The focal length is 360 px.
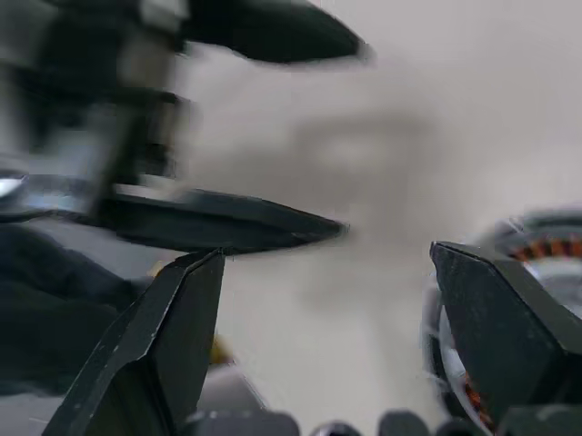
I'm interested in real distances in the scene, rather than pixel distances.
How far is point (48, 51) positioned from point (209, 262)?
0.070 meters

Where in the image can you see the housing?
(546, 251)

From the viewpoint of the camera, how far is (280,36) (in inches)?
5.57

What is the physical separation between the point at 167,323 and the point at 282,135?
0.622ft

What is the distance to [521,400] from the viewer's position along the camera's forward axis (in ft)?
0.214

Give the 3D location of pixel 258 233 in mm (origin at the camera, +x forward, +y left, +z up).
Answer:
(111, 8, -5)

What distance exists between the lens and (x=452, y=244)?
0.098 meters

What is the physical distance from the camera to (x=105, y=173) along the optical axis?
0.321 feet

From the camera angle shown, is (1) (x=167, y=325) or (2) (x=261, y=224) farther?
(2) (x=261, y=224)

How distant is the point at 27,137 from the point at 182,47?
5.6cm

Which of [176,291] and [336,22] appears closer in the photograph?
[176,291]

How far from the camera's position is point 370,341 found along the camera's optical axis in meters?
0.165

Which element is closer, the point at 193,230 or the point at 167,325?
the point at 167,325

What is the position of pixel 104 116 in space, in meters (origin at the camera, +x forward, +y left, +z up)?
(0.099, 0.051, 0.028)

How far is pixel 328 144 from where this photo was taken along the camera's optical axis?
223mm

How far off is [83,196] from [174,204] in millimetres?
25

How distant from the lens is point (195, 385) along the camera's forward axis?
2.96 inches

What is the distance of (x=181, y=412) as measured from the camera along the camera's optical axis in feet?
0.222
